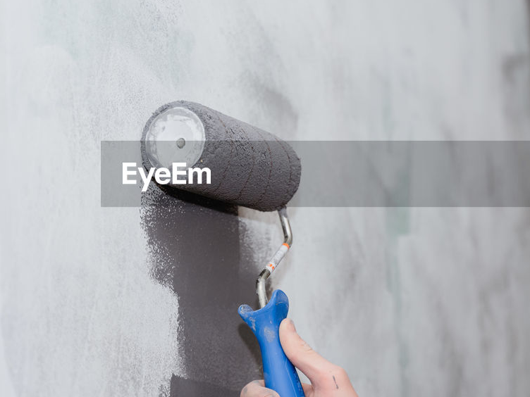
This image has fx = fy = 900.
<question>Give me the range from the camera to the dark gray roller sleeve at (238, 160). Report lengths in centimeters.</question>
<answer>59.5 centimeters</answer>
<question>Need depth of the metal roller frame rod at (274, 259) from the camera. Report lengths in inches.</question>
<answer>25.9 inches</answer>
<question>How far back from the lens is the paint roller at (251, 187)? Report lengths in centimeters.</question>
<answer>62.1 centimeters</answer>
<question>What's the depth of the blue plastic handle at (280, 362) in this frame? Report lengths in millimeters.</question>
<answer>614 millimeters</answer>
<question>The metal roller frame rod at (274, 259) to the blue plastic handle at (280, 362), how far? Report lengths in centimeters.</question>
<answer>7.9 centimeters</answer>
